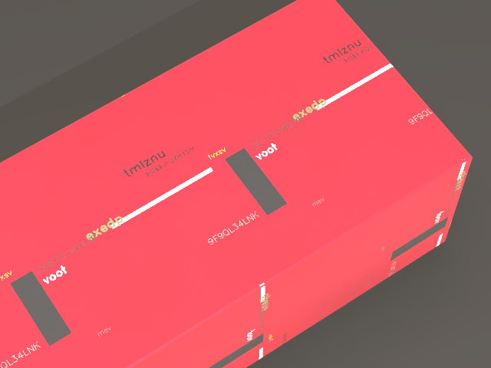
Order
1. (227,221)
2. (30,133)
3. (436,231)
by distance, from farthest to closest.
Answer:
(30,133), (436,231), (227,221)

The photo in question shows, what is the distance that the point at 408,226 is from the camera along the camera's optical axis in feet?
1.443

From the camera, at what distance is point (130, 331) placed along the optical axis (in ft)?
1.283

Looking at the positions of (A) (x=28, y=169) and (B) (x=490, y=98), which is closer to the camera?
(A) (x=28, y=169)

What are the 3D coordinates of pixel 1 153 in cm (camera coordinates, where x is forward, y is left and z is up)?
(50.1, 10.0, 1.2)

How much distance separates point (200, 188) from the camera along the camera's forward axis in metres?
0.416

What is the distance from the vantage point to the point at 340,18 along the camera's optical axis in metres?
0.449

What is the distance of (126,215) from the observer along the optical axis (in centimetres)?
41.1

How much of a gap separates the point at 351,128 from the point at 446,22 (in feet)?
0.416

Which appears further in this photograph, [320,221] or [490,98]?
[490,98]

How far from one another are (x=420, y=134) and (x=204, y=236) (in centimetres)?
8.4

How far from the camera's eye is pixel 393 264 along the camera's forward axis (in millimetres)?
465

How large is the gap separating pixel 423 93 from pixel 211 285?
160mm

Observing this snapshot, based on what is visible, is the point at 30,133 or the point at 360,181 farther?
the point at 30,133

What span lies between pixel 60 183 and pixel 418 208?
0.125 metres

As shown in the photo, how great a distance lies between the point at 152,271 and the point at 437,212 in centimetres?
11.2

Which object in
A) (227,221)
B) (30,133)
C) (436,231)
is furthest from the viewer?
(30,133)

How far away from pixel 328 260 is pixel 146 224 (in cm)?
6.3

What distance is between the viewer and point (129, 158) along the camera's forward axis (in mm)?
421

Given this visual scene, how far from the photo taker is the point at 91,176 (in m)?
0.418

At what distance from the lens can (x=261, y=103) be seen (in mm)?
432

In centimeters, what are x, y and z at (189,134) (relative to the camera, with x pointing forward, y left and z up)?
(42.6, 2.0, 1.7)

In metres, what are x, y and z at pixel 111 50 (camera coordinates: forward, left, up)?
(0.525, 0.057, 0.057)
